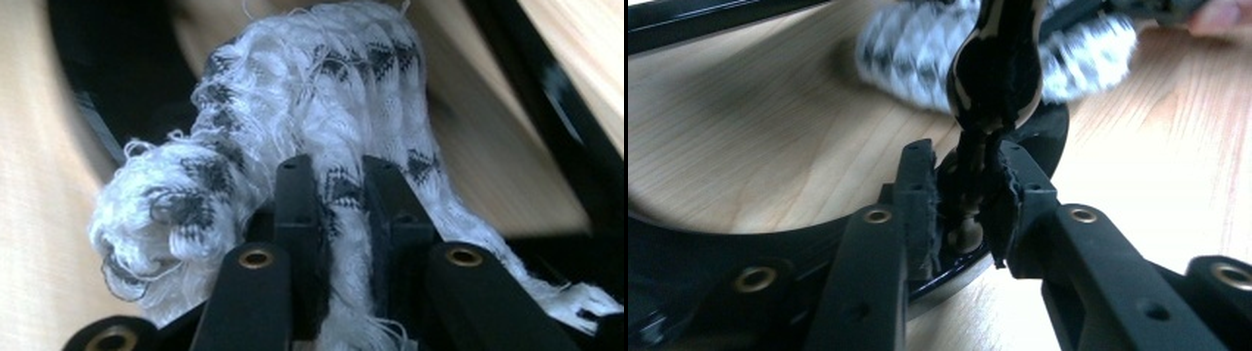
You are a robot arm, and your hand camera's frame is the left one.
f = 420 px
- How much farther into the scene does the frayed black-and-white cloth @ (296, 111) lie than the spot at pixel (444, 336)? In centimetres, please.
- 3.2 centimeters behind.
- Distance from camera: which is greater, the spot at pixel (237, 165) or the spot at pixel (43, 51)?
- It's the spot at pixel (43, 51).
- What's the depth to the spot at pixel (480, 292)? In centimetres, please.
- Depth: 6.2 centimeters.
